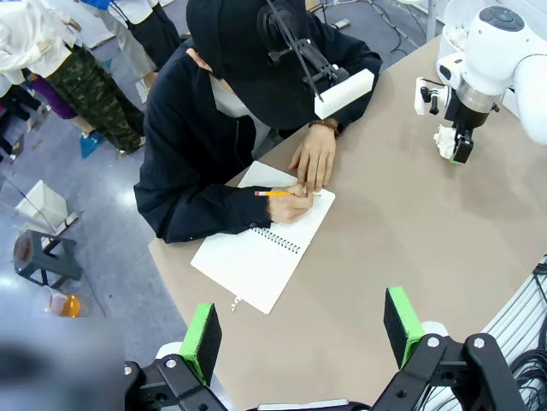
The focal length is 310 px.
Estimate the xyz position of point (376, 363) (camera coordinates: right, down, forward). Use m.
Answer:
(0.191, 0.283, 0.498)

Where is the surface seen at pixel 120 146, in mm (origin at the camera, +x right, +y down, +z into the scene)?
(-1043, -428, 1925)

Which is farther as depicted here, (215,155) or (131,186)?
(131,186)

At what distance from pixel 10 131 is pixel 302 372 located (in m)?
4.580

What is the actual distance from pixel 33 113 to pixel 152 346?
3.343 metres

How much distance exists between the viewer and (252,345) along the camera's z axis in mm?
567

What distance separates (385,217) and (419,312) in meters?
0.198

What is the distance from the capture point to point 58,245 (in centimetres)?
183.1

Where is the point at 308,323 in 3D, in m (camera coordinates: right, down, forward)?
(0.067, 0.216, 0.558)

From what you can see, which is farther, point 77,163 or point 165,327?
point 77,163

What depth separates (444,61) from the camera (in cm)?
43.8

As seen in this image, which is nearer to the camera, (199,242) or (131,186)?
(199,242)

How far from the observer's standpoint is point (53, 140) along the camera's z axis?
2.500 metres

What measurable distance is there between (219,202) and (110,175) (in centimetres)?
181.0

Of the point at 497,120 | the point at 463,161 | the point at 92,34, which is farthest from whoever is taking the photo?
the point at 92,34

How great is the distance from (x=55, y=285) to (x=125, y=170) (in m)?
1.002

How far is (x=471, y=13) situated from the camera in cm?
51.0

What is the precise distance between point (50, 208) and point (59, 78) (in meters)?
1.031

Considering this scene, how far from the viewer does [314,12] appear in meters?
1.916

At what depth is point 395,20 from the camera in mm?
1972

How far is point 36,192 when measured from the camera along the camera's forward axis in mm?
1818

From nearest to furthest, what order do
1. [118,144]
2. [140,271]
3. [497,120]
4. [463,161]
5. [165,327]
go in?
[463,161] < [497,120] < [165,327] < [140,271] < [118,144]

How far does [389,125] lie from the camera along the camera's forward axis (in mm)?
663
